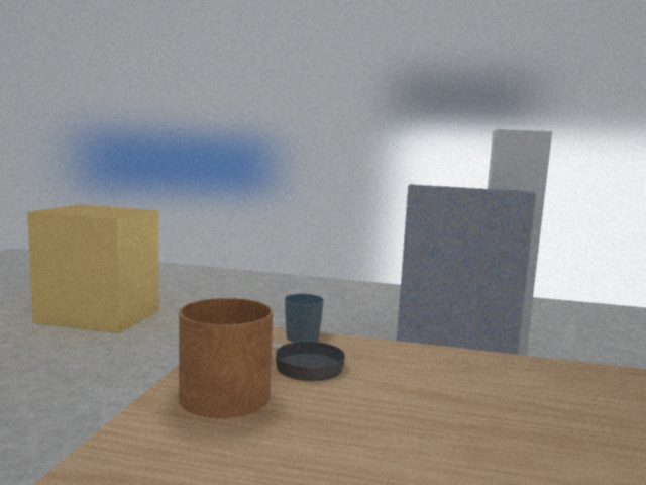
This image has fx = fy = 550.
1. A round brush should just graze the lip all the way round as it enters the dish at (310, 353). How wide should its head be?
about 116 millimeters
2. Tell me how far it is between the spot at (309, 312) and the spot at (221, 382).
about 321 millimeters
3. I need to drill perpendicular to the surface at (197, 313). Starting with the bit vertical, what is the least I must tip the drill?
about 90 degrees
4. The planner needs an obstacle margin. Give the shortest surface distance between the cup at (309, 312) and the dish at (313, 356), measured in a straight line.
about 52 millimeters
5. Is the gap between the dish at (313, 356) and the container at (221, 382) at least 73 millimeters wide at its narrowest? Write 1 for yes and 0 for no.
0
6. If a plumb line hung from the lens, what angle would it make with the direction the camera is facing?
about 80 degrees
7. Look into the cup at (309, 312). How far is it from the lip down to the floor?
about 74 millimeters
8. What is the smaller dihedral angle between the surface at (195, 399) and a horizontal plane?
about 90 degrees
